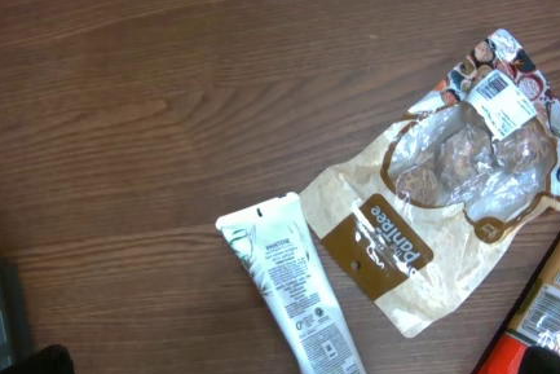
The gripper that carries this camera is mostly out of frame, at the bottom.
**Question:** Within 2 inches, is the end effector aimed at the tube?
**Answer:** No.

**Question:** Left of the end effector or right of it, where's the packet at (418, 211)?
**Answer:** Right.

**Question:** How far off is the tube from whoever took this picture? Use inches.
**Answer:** 13.6 inches.

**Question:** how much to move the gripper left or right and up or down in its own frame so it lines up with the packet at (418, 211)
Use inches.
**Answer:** Right: 4.1 inches, then down: 2.7 inches.

